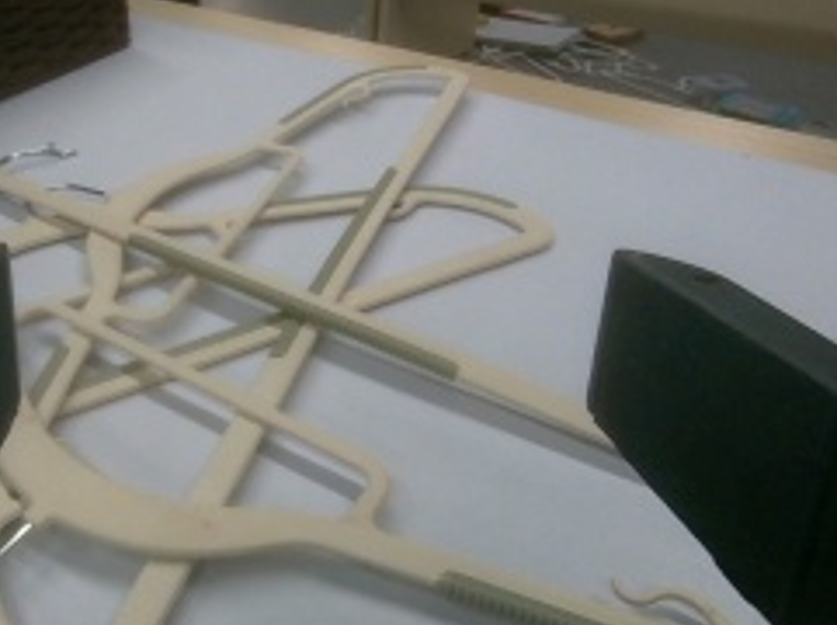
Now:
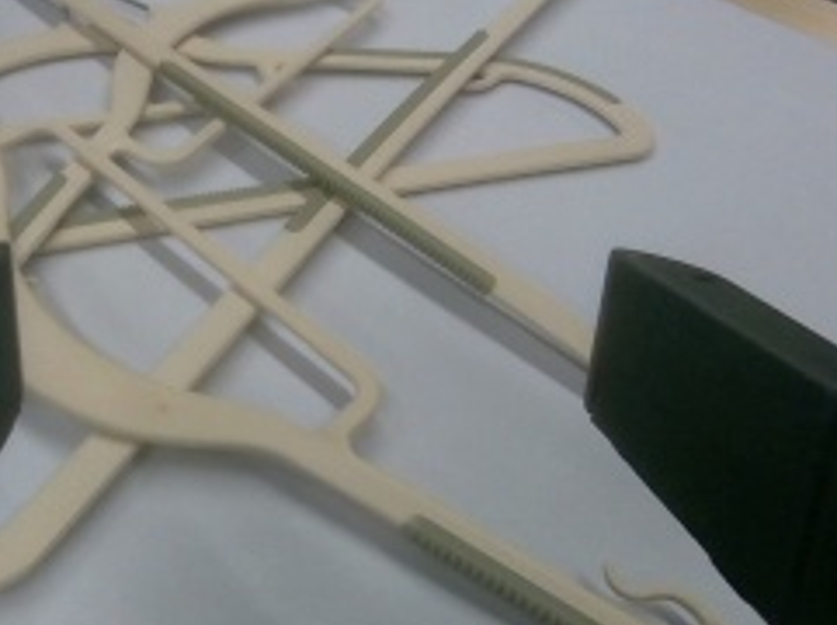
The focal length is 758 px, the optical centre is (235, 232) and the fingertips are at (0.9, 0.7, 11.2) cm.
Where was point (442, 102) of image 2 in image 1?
[374, 231]
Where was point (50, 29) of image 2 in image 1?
[19, 224]
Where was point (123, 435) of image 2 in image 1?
[176, 556]
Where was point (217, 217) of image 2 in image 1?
[209, 357]
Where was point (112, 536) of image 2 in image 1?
out of view
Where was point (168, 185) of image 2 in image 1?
[159, 340]
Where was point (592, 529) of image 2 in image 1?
[593, 554]
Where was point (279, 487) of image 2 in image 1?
[321, 578]
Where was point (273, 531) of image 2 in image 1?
[327, 615]
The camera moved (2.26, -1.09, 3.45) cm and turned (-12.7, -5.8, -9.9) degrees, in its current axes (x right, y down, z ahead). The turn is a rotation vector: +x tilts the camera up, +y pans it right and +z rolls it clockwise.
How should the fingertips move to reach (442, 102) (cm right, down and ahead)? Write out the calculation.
Same point in image 1: (374, 231)
Lens distortion: small
With the camera's turn undone = (374, 231) rotated by (12.7, 5.8, 9.9) degrees = (472, 91)
Shift in x = 472 - 442 = 30 px
Pixels from centre = 472 - 235 = 237 px
Depth = (focal length · move right - pixels from centre · move ahead) / shift = (758 · 2.26 - 237 · 3.45) / 30 = (1713.08 - 817.65) / 30 = 895.43 / 30 = 29.8 cm
Right of the camera = (x - centre x) · depth / focal length = (442 - 235) · 29.8 / 758 = 8.1 cm
Down from the camera = (y - centre y) · depth / focal length = (102 - 232) · 29.8 / 758 = -5.1 cm
From the fingertips = (right, down, depth) - fingertips = (8.1, -5.1, 29.8) - (0.9, 0.7, 11.2) = (7.2, -5.8, 18.6) cm
Would closing now pinch that exact spot? no
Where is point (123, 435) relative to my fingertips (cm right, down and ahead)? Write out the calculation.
Same point in image 1: (176, 556)
Lens distortion: small
With the camera's turn undone = (176, 556) rotated by (12.7, 5.8, 9.9) degrees = (217, 364)
Shift in x = 217 - 123 = 94 px
Pixels from centre = 217 - 235 = -18 px
Depth = (focal length · move right - pixels from centre · move ahead) / shift = (758 · 2.26 - (-18) · 3.45) / 94 = (1713.08 - (-62.1)) / 94 = 1775.18 / 94 = 18.9 cm
Right of the camera = (x - centre x) · depth / focal length = (123 - 235) · 18.9 / 758 = -2.8 cm
Down from the camera = (y - centre y) · depth / focal length = (435 - 232) · 18.9 / 758 = 5.1 cm
From the fingertips = (right, down, depth) - fingertips = (-2.8, 5.1, 18.9) - (0.9, 0.7, 11.2) = (-3.7, 4.4, 7.7) cm
Would closing now pinch that exact spot? no
